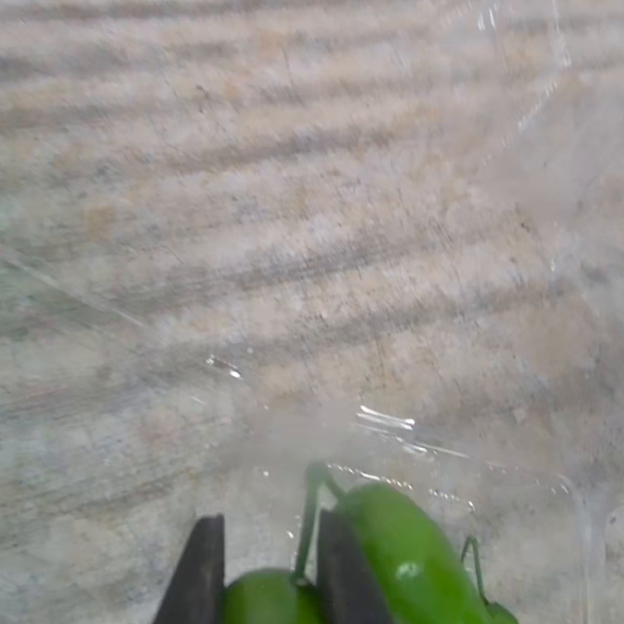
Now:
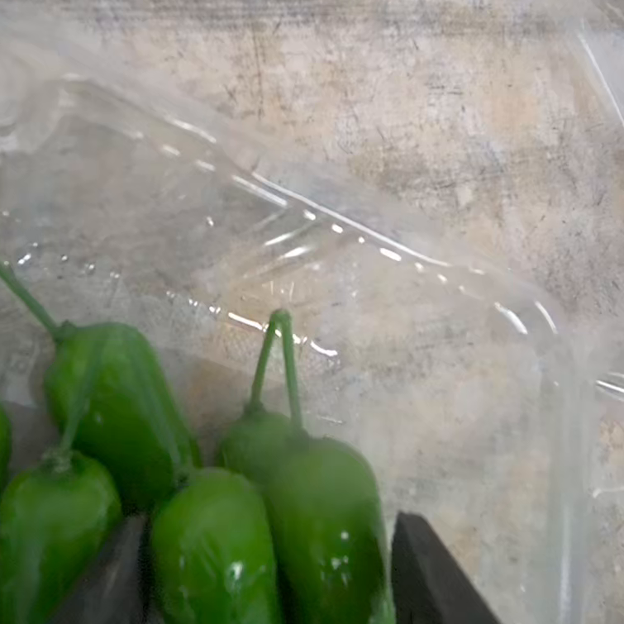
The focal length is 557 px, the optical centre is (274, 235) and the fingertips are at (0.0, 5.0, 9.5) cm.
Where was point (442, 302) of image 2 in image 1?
[508, 487]
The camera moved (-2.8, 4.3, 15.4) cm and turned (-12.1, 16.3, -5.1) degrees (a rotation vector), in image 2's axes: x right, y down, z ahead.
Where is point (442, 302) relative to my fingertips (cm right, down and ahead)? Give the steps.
In image 1: (508, 487)
Lens distortion: small
Without the rotation = (508, 487) rotated by (12.1, -16.3, 5.1) degrees = (313, 354)
Disparity in x = 313 - 442 = -129 px
Pixels from centre = 313 - 274 = 39 px
Depth = (focal length · move right - pixels from centre · move ahead) / disparity = (557 · (-2.8) - 39 · 15.4) / (-129) = (-1559.6 - 600.6) / (-129) = -2160.2 / (-129) = 16.7 cm
Right of the camera = (x - centre x) · depth / focal length = (442 - 274) · 16.7 / 557 = 5.0 cm
Down from the camera = (y - centre y) · depth / focal length = (302 - 235) · 16.7 / 557 = 2.0 cm
Offset = (right, down, depth) - fingertips = (5.0, 2.0, 16.7) - (0.0, 5.0, 9.5) = (5.0, -3.0, 7.2) cm
Would closing now pinch that exact spot? no
